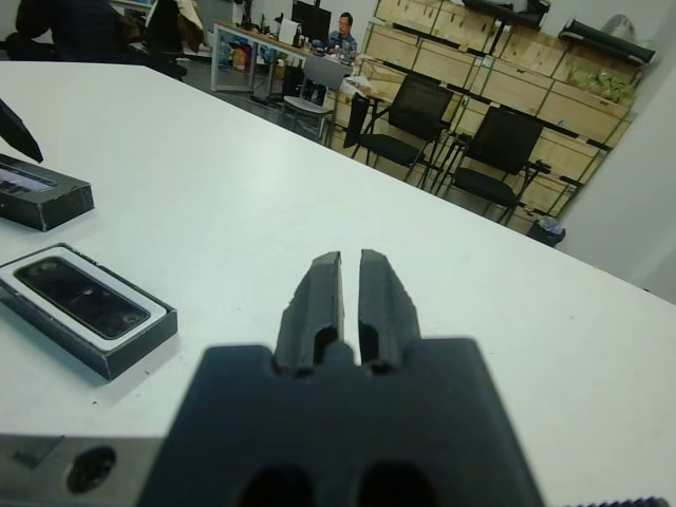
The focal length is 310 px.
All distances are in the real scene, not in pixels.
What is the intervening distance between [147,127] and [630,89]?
373.5 centimetres

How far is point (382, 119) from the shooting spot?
10.571 feet

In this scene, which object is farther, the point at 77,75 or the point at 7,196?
the point at 77,75

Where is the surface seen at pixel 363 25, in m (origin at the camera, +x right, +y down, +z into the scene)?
(0.182, -2.941, 3.735)

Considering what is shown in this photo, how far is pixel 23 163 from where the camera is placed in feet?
0.919

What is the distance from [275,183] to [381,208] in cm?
17.3

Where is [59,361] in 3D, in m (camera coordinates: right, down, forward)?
(-0.169, 0.053, 0.180)

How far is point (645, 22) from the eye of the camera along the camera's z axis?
8.234ft

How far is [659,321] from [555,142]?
291.1 centimetres

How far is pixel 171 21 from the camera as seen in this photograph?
8.805 feet

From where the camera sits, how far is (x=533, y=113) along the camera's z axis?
276.4 centimetres

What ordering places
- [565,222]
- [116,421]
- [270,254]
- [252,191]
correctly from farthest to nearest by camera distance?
[565,222]
[252,191]
[270,254]
[116,421]

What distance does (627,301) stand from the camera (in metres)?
0.505

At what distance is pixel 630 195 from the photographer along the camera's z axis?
99.57 inches

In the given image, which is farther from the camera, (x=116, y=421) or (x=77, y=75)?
(x=77, y=75)

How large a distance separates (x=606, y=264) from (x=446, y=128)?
1.865 metres

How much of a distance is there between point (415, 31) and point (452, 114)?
1.104 metres

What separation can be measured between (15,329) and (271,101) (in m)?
4.636

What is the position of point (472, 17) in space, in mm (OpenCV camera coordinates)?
(1228, -2515, 3065)

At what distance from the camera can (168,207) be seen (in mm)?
340

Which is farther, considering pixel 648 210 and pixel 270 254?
pixel 648 210

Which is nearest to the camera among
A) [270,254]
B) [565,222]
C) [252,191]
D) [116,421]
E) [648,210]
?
[116,421]

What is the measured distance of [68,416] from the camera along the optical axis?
0.525ft
